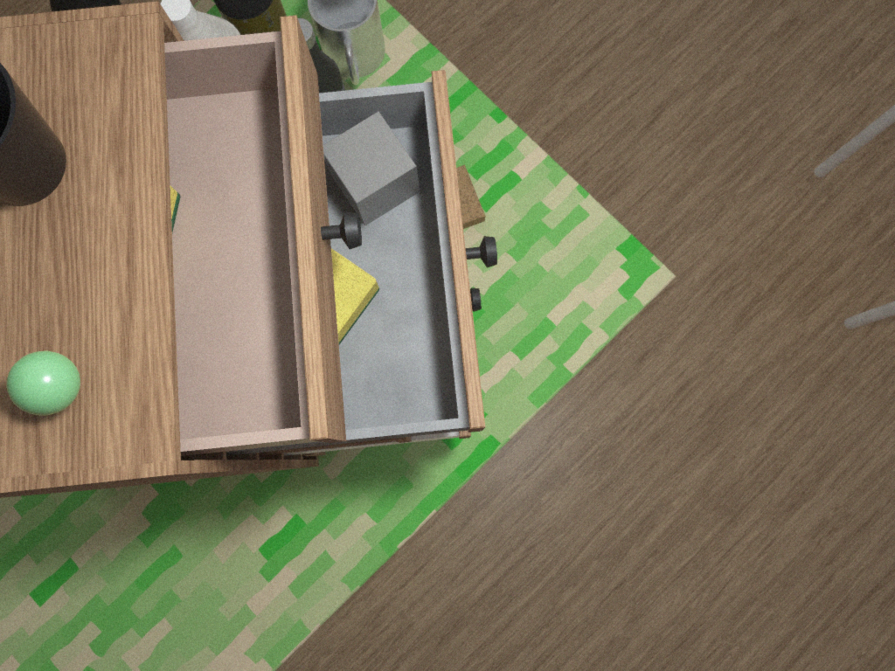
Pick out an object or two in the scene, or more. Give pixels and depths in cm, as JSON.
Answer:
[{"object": "block", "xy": [371, 168], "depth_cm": 61.5}, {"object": "box", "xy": [468, 200], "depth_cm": 95.6}]

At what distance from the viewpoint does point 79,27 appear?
50.5 centimetres

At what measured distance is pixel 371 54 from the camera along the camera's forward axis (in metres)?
0.974

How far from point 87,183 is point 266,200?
13.4cm

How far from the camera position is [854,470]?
1.630 meters

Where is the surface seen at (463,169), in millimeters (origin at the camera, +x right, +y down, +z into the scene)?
(22, -225, 964)

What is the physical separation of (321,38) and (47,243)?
58.1 cm

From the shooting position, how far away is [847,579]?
5.217 ft

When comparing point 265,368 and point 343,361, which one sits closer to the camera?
point 265,368

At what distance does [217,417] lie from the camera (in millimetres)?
548

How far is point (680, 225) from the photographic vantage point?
1733mm

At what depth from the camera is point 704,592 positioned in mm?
1588

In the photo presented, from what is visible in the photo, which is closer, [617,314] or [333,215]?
[333,215]

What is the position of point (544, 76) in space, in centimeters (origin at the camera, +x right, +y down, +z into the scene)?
(24.4, -65.4, 180.3)

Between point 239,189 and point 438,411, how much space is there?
0.253 m

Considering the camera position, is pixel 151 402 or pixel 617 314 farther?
pixel 617 314

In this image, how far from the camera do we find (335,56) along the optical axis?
0.965 meters

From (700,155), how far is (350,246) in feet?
4.823
